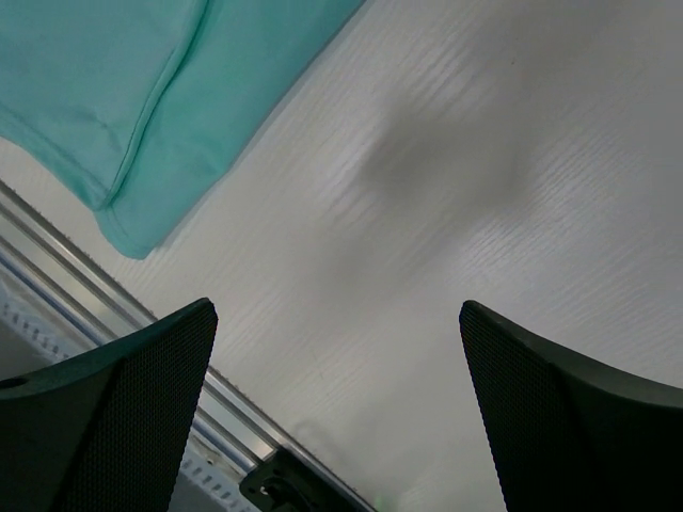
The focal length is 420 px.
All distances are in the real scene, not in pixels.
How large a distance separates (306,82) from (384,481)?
0.276 metres

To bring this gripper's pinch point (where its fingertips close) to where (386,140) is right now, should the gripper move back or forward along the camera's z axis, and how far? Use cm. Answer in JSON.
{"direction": "forward", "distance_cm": 5.6}

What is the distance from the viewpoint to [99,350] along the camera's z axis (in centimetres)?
9.5

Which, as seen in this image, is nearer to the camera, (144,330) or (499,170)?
(144,330)

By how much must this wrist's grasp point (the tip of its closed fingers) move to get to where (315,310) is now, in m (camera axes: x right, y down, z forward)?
(-0.015, 0.017, 0.112)

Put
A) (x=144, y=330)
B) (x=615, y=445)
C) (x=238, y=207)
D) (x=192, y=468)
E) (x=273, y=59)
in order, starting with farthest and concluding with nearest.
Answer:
(x=192, y=468) > (x=238, y=207) > (x=273, y=59) > (x=144, y=330) > (x=615, y=445)

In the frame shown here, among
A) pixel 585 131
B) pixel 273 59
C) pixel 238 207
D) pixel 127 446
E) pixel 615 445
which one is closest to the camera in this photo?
pixel 615 445

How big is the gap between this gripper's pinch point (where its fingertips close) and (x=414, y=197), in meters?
0.088

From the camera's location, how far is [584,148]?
18.0 cm

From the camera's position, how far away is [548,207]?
0.639 feet

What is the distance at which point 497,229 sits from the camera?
206 mm

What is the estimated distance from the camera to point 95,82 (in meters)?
0.234

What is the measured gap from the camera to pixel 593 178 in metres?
0.184

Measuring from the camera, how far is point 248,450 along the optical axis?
0.341 meters

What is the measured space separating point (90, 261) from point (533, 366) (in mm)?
318

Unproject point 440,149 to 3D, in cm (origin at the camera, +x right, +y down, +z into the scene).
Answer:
(4.6, -5.1, 19.9)

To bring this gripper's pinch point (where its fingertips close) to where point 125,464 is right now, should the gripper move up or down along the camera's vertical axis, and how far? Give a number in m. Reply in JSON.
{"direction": "down", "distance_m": 0.026}

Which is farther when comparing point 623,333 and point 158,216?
point 158,216

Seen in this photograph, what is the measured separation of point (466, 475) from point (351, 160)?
0.221 m

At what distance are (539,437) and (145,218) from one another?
0.786 feet

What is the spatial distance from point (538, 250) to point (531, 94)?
7.3 centimetres

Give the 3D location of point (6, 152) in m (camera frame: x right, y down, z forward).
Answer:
(-0.234, -0.072, 0.288)

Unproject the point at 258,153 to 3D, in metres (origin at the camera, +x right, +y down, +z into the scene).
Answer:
(-0.046, -0.056, 0.229)

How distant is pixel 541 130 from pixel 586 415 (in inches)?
5.76

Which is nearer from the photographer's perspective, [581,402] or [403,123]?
[581,402]

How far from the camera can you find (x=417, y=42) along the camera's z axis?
7.23 inches

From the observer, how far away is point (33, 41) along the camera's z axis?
0.765 ft
